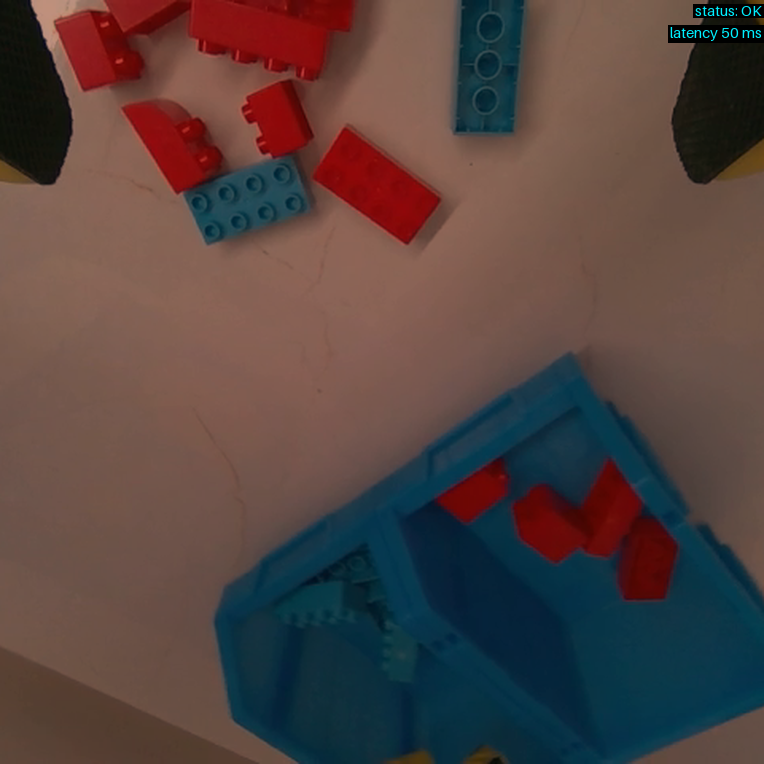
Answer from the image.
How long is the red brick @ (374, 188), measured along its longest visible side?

About 6.3 centimetres

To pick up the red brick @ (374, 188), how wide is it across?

About 3.2 centimetres

